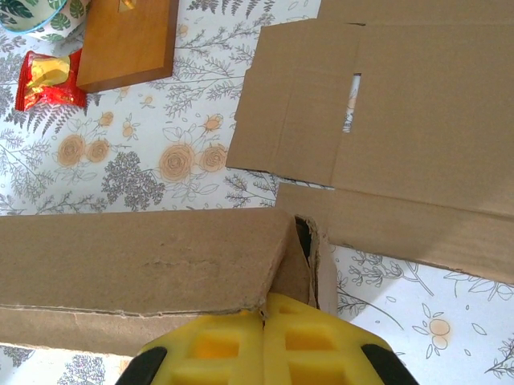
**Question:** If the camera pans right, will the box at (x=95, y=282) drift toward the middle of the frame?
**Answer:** No.

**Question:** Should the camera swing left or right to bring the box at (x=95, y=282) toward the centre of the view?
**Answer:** Left.

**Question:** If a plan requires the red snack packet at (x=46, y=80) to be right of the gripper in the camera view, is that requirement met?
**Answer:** No.

